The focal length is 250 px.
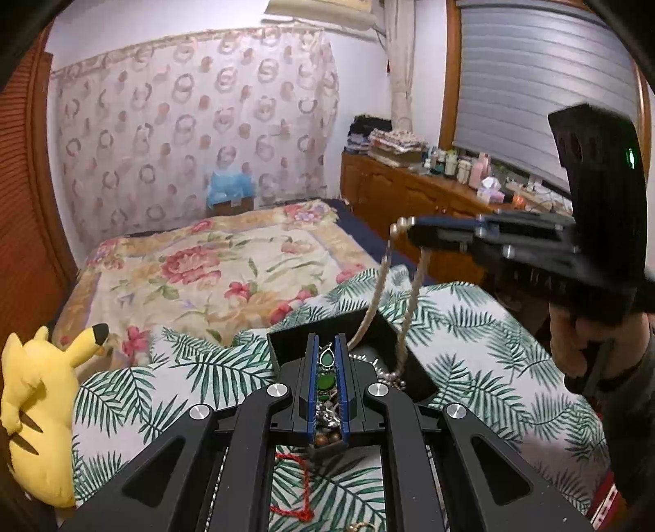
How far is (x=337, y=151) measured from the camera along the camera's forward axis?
6.657 feet

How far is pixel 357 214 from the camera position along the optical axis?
2.097 metres

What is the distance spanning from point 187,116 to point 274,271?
144.1 centimetres

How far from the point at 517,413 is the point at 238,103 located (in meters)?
2.102

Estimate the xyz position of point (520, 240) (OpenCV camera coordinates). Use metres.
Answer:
(0.104, -0.021, 0.106)

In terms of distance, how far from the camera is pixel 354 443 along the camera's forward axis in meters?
0.067

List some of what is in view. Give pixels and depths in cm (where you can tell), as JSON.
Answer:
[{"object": "black open jewelry box", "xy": [295, 340], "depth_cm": 25.8}, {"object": "yellow plush toy", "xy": [37, 409]}, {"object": "floral bedspread", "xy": [213, 266], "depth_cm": 91.6}, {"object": "leaf cloth", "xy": [471, 340], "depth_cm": 32.0}, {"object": "pearl necklace", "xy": [379, 287]}, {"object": "red cord", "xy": [303, 483]}]

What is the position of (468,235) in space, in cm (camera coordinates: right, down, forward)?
(8.4, -2.6, 13.3)

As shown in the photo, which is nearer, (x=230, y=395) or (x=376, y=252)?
(x=230, y=395)

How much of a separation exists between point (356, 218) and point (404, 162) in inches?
24.78

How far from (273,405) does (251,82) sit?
2.052 meters

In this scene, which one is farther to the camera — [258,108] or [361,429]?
[258,108]

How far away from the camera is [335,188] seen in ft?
7.245

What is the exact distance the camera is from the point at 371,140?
164.6cm

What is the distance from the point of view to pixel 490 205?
1072 millimetres

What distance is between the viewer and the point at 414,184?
1.450m

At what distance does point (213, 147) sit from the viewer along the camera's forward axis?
5.101ft

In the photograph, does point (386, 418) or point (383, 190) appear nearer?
point (386, 418)
